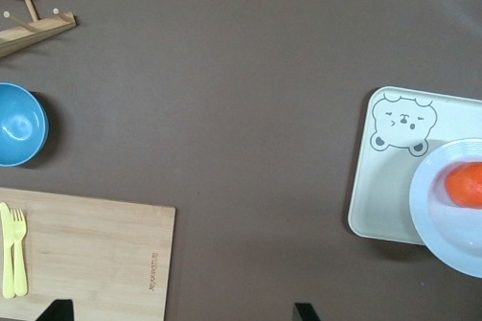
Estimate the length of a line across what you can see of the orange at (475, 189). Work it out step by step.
Physical span ≈ 7.6 cm
Opposite edges: (475, 162), (475, 208)
Span in pixels = 208 - 162 = 46 px
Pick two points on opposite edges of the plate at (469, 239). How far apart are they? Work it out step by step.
Physical span ≈ 21.8 cm
Opposite edges: (459, 140), (459, 270)
Span in pixels = 270 - 140 = 130 px
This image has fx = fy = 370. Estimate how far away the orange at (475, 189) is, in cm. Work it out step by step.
Distance from the camera = focal length * physical span / span in pixels = 370 * 7.6 / 46 = 61.1 cm
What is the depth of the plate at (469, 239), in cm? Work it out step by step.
Distance from the camera = focal length * physical span / span in pixels = 370 * 21.8 / 130 = 62.0 cm
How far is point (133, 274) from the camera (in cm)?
66.2
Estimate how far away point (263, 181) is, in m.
0.658
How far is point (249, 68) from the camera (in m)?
0.640
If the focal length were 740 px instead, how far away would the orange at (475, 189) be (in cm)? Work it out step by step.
Distance from the camera = focal length * physical span / span in pixels = 740 * 7.6 / 46 = 122.3 cm
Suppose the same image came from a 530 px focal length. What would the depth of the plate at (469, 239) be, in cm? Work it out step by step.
Distance from the camera = focal length * physical span / span in pixels = 530 * 21.8 / 130 = 88.9 cm
